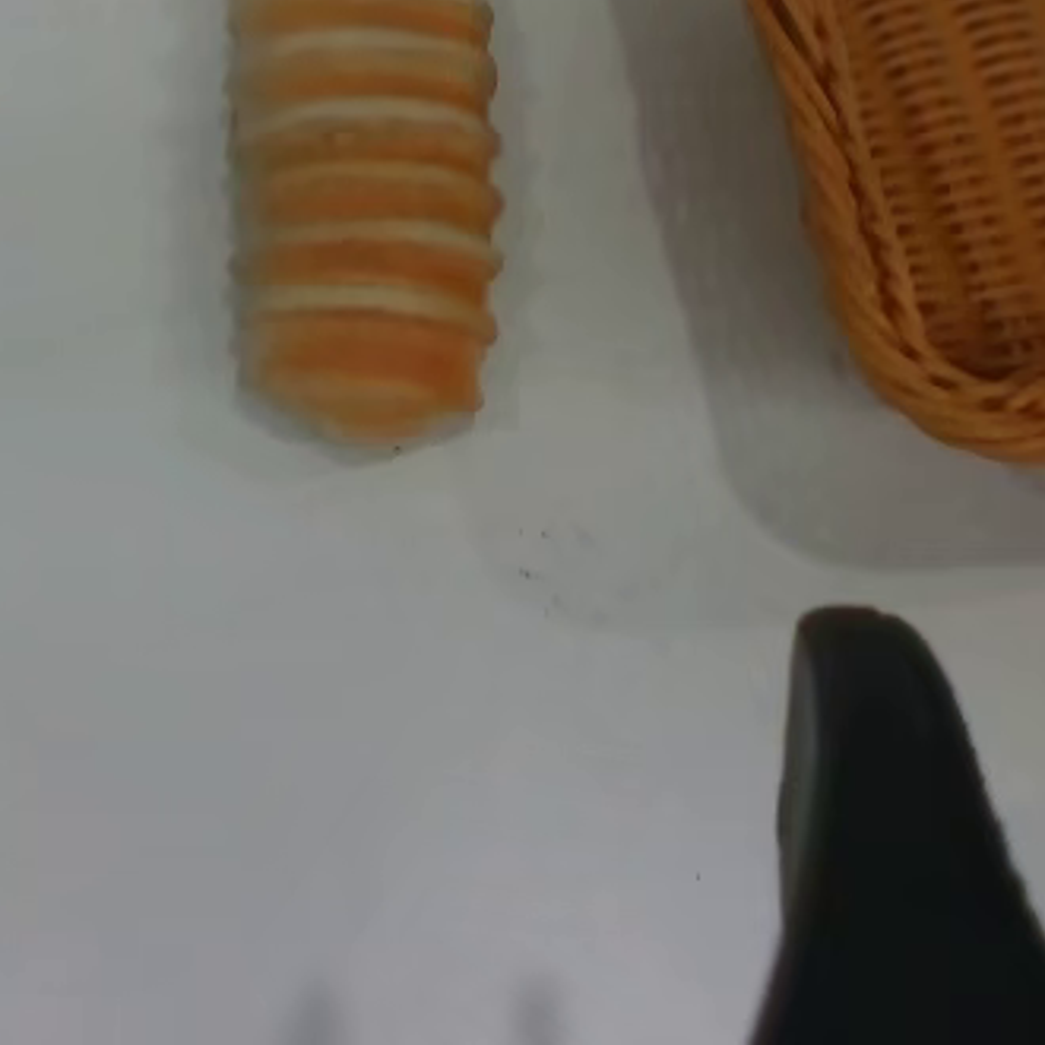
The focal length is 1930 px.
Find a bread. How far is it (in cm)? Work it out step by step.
Pixel: (362, 23)
Opposite edges: (236, 156), (496, 146)
Size in pixels = sqrt((496 - 236)^2 + (156 - 146)^2) = 260 px
True size: about 5.7 cm
Distance = focal length * true size / size in pixels = 1930 * 5.7 / 260 = 42.3 cm
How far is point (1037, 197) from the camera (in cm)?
45.9
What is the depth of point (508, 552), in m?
0.432
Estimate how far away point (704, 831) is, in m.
0.410
